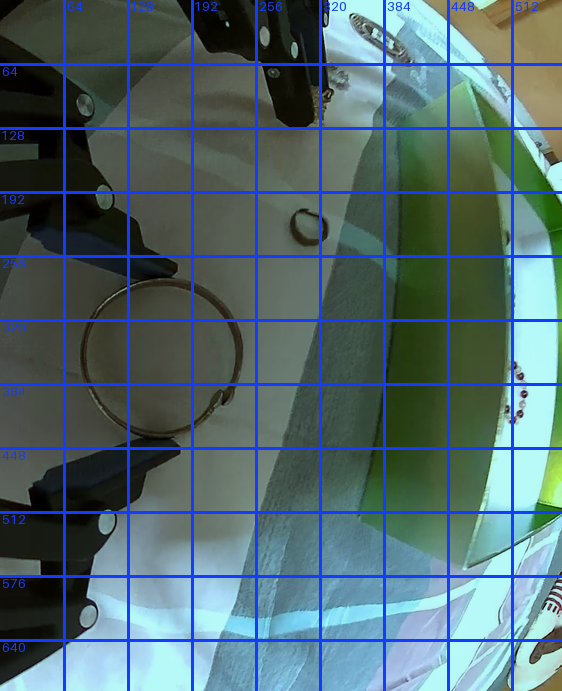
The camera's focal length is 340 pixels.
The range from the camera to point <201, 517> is 12.7 centimetres.
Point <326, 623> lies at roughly 15.2 centimetres from the camera.
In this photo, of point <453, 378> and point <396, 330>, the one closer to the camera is point <453, 378>.
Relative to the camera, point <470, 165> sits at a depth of 14.5 centimetres.
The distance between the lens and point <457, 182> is 15.3 centimetres.
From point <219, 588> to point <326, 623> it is 8.3 centimetres.
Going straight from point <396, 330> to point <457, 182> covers 9.2 centimetres.
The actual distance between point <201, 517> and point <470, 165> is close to 22.0 centimetres.
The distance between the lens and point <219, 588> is 12.6 centimetres.
